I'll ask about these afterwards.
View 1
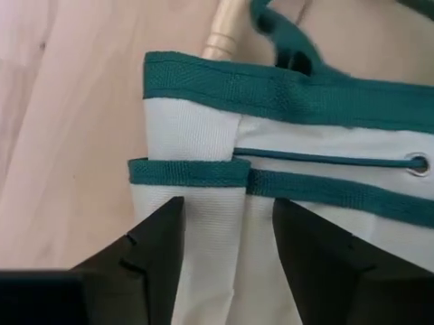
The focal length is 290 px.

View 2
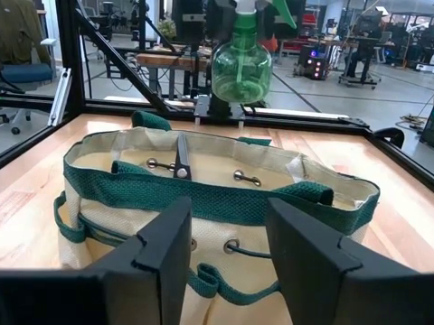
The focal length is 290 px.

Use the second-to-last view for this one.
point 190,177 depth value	4.6 inches
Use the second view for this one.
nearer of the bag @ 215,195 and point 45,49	The bag @ 215,195
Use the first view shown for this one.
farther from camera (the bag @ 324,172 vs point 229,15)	Point 229,15
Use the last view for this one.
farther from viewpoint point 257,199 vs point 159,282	Point 257,199
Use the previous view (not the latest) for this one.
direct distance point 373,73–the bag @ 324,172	3.2 inches
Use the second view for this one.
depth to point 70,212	6.7 inches
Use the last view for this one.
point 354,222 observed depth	6.8 inches
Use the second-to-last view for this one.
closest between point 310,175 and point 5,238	Point 310,175
